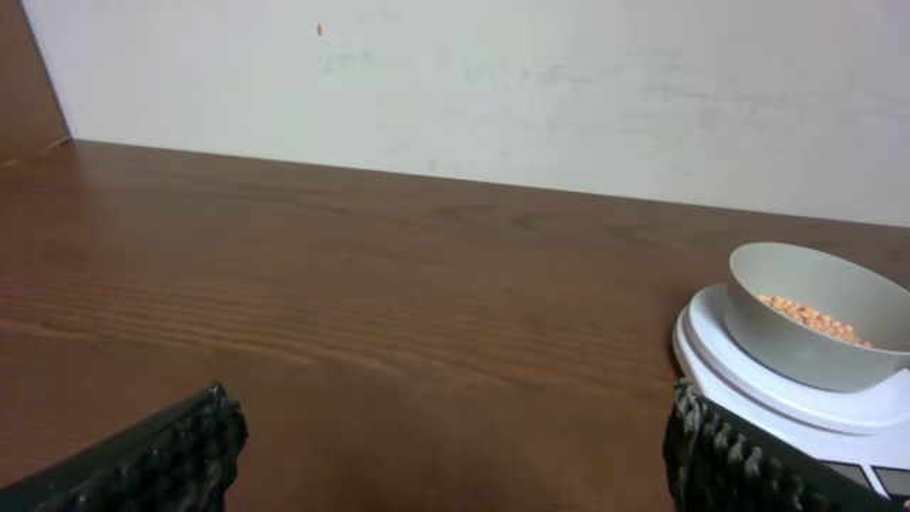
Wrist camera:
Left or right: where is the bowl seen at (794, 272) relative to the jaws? right
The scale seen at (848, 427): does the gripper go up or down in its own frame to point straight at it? down
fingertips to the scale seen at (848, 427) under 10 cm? no
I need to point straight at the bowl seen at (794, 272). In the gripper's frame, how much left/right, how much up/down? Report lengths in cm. 25.4 to the right and 9.1 down
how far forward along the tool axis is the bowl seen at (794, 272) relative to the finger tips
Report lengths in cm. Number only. 23.6
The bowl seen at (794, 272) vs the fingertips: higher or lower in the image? higher
